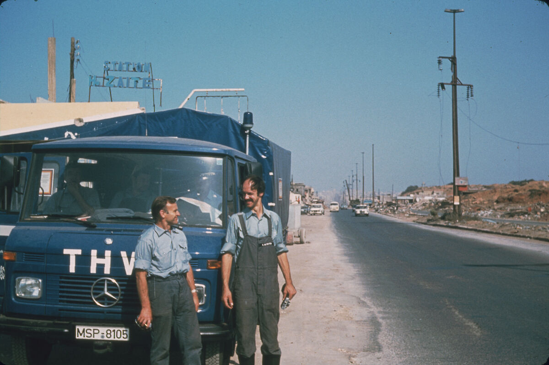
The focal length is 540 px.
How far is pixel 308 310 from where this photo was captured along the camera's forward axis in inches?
344

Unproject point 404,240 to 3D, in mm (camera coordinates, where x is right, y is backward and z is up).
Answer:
(5677, -23406, -2534)

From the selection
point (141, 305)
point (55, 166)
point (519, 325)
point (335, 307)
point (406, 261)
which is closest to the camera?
point (141, 305)

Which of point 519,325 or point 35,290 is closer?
point 35,290

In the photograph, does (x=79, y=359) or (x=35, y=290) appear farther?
(x=79, y=359)

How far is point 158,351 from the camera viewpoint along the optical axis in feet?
14.1

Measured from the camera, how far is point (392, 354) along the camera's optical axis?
6.09m

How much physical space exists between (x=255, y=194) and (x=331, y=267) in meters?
9.98

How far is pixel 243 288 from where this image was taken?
4.54 metres

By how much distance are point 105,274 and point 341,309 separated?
5055 millimetres

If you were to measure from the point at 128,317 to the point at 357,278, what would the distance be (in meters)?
8.41

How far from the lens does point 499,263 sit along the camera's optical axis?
568 inches

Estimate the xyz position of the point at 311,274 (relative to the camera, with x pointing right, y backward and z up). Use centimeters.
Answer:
(89, -1292, -223)

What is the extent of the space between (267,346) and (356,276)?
8.30 metres

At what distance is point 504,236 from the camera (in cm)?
2530

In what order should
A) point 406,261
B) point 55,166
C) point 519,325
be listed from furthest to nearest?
point 406,261 → point 519,325 → point 55,166

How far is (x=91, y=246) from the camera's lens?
15.0ft

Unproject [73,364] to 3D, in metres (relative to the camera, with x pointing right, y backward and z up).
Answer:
(-2.11, -5.62, -1.91)

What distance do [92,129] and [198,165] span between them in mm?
5413

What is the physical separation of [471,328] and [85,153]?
5.44 metres

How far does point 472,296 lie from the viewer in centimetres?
970

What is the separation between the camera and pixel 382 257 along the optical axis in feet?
54.1

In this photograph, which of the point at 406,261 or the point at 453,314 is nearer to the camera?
the point at 453,314
